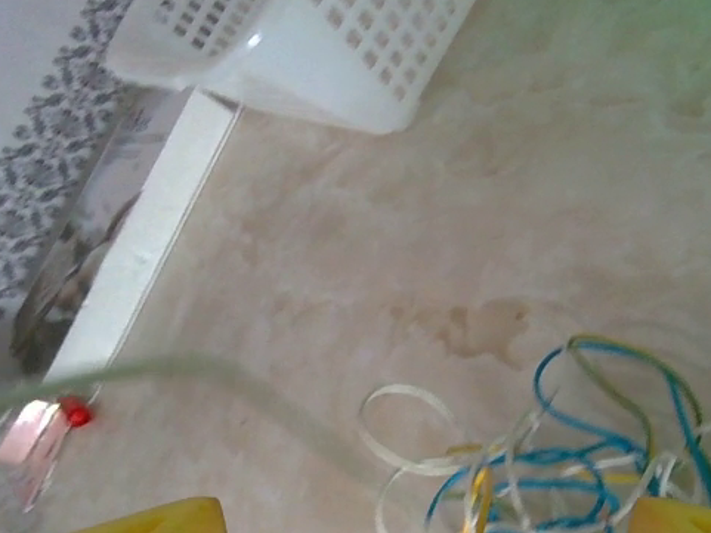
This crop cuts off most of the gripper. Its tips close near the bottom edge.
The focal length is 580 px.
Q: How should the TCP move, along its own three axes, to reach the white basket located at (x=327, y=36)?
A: Move the gripper 1.6 inches left, 2.8 inches up and 8.1 inches forward.
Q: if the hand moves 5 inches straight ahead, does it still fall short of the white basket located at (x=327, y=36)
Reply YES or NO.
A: YES
